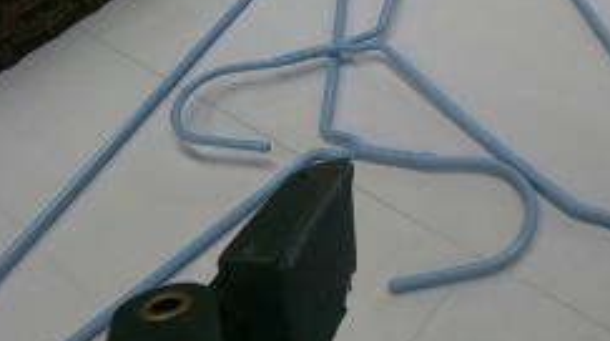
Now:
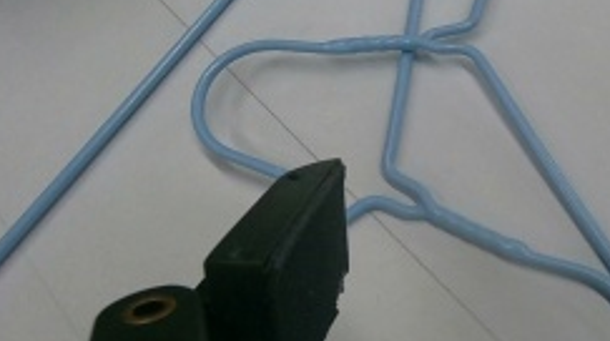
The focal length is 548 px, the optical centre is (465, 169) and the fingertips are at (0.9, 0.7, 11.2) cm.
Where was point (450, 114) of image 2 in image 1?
[371, 90]
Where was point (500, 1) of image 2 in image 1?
[402, 15]
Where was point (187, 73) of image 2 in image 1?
[167, 105]
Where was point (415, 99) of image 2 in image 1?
[343, 87]
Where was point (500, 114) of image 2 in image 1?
[408, 82]
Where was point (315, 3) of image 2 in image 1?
[262, 44]
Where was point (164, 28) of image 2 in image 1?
[149, 84]
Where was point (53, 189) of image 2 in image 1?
[63, 198]
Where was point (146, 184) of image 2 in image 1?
[138, 181]
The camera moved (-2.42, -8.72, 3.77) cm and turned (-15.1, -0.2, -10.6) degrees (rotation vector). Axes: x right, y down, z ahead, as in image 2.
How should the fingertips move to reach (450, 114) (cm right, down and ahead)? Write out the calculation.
Match in image 1: (371, 90)
Lens distortion: small
With the camera's turn undone = (371, 90) rotated by (15.1, 0.2, 10.6) degrees = (397, -84)
Parallax in y = -84 - 114 = -198 px
Pixels from centre = -84 - 169 = -253 px
Depth = (focal length * move down - pixels from centre * move ahead) / parallax = (548 * (-8.72) - (-253) * 3.77) / (-198) = (-4778.56 - (-953.81)) / (-198) = -3824.75 / (-198) = 19.3 cm
Right of the camera = (x - centre x) * depth / focal length = (450 - 465) * 19.3 / 548 = -0.5 cm
Down from the camera = (y - centre y) * depth / focal length = (114 - 169) * 19.3 / 548 = -1.9 cm
From the fingertips = (right, down, depth) - fingertips = (-0.5, -1.9, 19.3) - (0.9, 0.7, 11.2) = (-1.4, -2.6, 8.1) cm
Between the fingers? no
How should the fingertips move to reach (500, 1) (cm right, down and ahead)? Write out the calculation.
Match in image 1: (402, 15)
Lens distortion: small
With the camera's turn undone = (402, 15) rotated by (15.1, 0.2, 10.6) degrees = (444, -167)
Parallax in y = -167 - 1 = -168 px
Pixels from centre = -167 - 169 = -336 px
Depth = (focal length * move down - pixels from centre * move ahead) / parallax = (548 * (-8.72) - (-336) * 3.77) / (-168) = (-4778.56 - (-1266.72)) / (-168) = -3511.84 / (-168) = 20.9 cm
Right of the camera = (x - centre x) * depth / focal length = (500 - 465) * 20.9 / 548 = 1.3 cm
Down from the camera = (y - centre y) * depth / focal length = (1 - 169) * 20.9 / 548 = -6.4 cm
From the fingertips = (right, down, depth) - fingertips = (1.3, -6.4, 20.9) - (0.9, 0.7, 11.2) = (0.4, -7.1, 9.7) cm
Between the fingers? no
